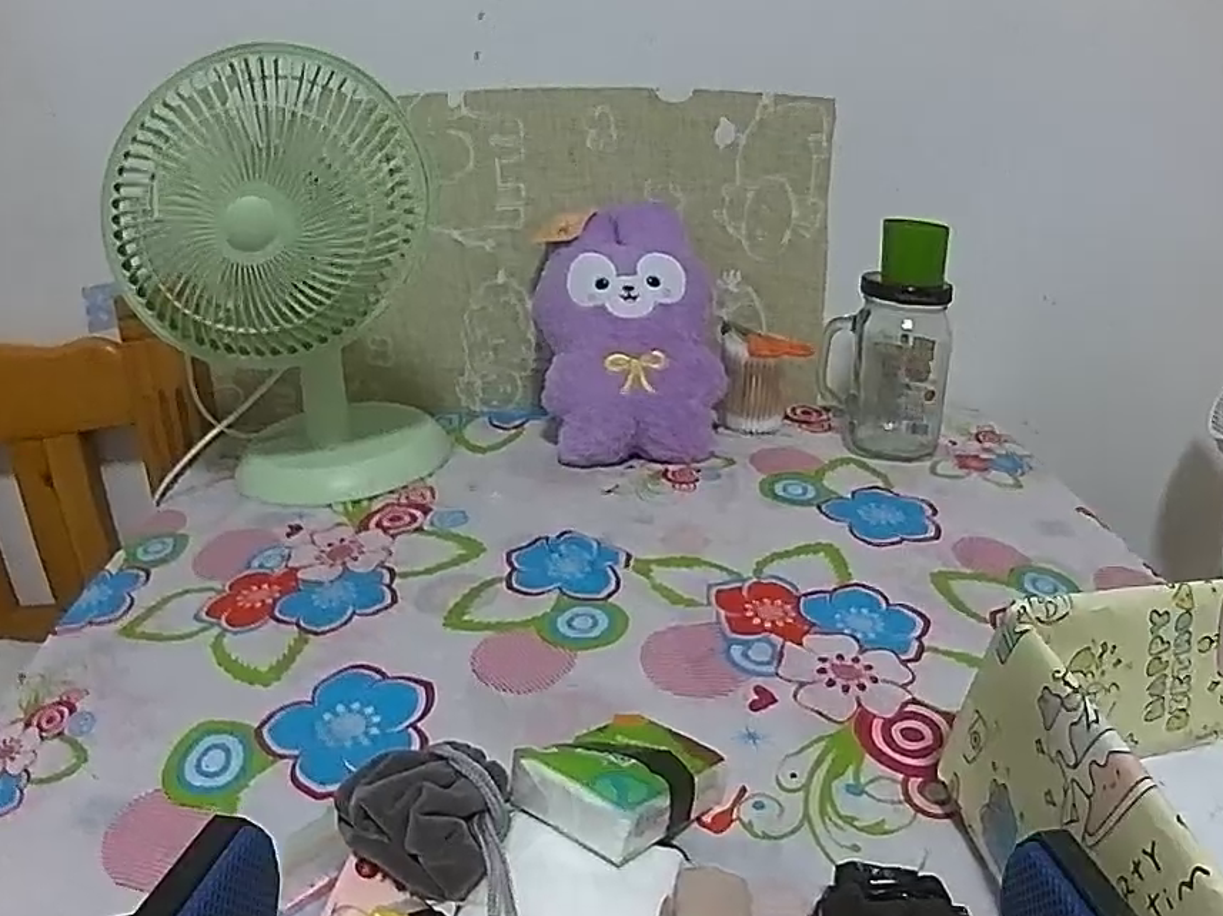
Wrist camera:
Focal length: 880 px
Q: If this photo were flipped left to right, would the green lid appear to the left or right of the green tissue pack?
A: left
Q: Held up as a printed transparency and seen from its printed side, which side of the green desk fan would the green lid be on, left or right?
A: right
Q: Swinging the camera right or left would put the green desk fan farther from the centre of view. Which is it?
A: right
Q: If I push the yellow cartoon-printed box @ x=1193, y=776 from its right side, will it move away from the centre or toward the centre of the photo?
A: toward the centre
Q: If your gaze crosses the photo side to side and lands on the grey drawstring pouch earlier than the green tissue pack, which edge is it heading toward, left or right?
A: right
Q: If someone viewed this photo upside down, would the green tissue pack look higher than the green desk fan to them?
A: yes
